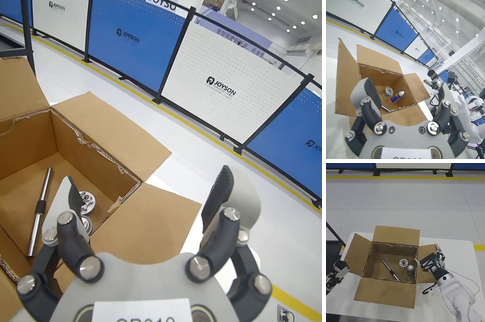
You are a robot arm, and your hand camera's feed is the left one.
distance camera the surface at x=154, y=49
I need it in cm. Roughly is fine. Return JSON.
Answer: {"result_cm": 194}
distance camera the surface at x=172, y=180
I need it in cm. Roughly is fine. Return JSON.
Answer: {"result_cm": 137}
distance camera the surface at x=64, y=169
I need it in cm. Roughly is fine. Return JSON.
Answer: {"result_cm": 41}
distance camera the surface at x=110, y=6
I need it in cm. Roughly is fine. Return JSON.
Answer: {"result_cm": 180}
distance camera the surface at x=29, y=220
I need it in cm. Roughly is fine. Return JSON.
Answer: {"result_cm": 30}
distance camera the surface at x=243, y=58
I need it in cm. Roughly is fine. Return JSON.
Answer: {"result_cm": 166}
